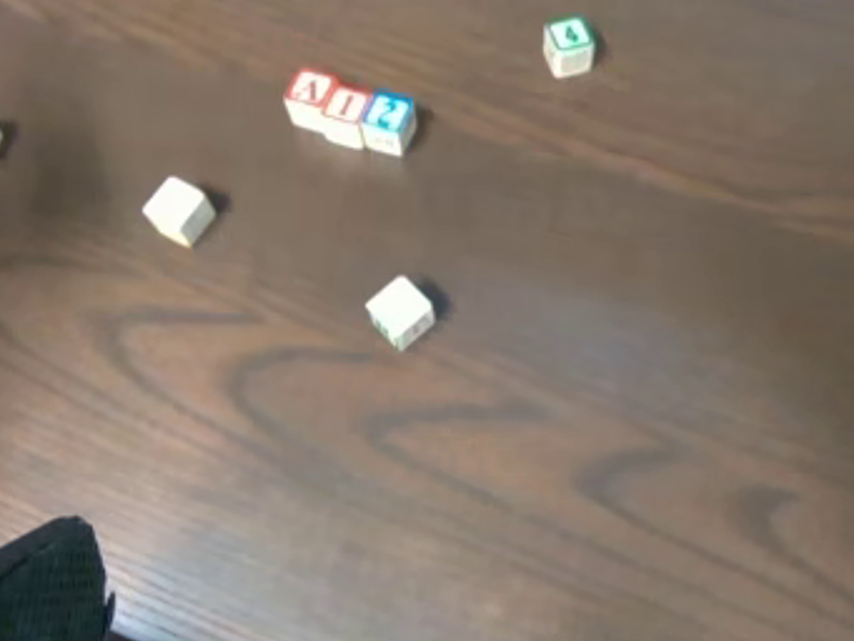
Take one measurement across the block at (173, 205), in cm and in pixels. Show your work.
True size ≈ 4.1 cm
Opposite edges: (156, 191), (204, 231)
Size in the image = √((204 - 156)² + (231 - 191)²) = 62 px
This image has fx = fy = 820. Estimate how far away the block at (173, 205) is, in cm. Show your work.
Depth = focal length · true size / size in the image = 820 · 4.1 / 62 = 54.2 cm
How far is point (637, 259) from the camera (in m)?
0.56
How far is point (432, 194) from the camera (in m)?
0.58
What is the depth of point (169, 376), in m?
0.53
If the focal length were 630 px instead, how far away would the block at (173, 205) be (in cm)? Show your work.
Depth = focal length · true size / size in the image = 630 · 4.1 / 62 = 41.7 cm
